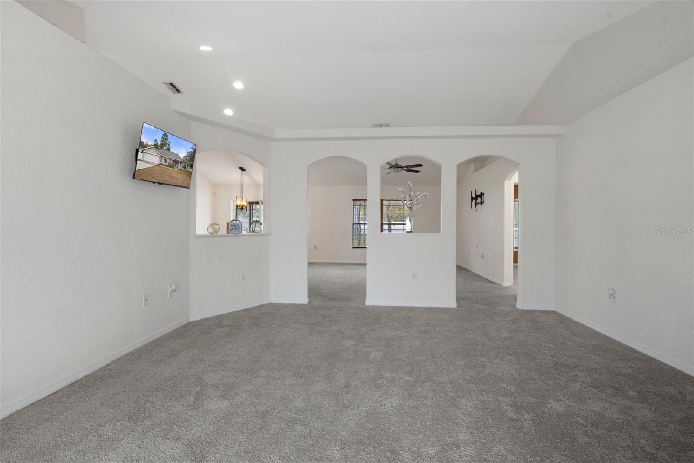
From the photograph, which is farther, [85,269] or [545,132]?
[545,132]

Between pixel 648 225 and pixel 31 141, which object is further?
pixel 648 225

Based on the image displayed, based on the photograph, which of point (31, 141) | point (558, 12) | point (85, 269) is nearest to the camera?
point (31, 141)

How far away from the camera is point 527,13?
322 cm

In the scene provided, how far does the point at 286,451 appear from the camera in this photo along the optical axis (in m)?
1.79

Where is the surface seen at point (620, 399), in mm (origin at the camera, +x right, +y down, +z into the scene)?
(1942, 1191, 2354)

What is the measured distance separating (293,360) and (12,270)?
211 cm

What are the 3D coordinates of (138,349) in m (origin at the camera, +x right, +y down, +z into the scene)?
(-2.05, 1.16, 3.26)

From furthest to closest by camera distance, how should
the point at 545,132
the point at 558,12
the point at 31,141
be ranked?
the point at 545,132
the point at 558,12
the point at 31,141

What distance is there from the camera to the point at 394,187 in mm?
11258

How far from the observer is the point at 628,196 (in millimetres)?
3525

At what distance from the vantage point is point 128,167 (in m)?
3.22

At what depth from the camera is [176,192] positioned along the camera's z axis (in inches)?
156

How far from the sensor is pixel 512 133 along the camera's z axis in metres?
4.77

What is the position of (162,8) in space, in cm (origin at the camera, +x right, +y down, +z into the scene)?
(-174, -211, 313)

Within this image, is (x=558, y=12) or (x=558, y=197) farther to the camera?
(x=558, y=197)

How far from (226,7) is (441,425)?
12.6 feet

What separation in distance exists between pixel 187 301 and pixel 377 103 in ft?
13.5

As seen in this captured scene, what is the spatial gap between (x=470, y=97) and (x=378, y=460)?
5126 mm

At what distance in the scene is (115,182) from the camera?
3062 mm

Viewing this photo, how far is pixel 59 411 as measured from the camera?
215 centimetres

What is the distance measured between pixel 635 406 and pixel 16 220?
4.32 meters

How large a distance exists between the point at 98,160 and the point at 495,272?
7.25 metres
